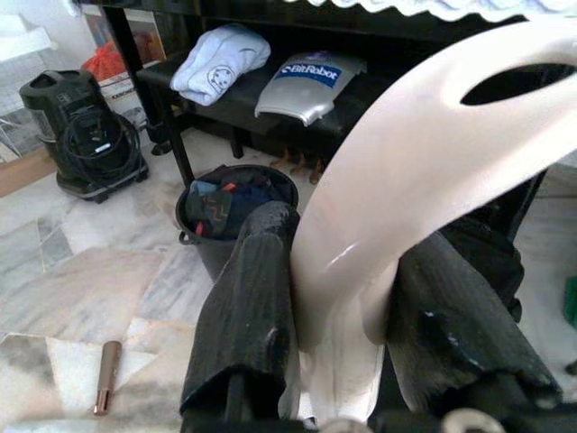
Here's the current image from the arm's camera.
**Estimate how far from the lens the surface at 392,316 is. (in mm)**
74 millimetres

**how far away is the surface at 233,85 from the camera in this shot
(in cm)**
88 centimetres

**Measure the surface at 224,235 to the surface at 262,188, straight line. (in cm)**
15 centimetres

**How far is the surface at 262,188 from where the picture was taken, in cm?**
86 centimetres

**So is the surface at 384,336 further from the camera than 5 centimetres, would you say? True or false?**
true

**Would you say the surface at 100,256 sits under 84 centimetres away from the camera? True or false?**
false

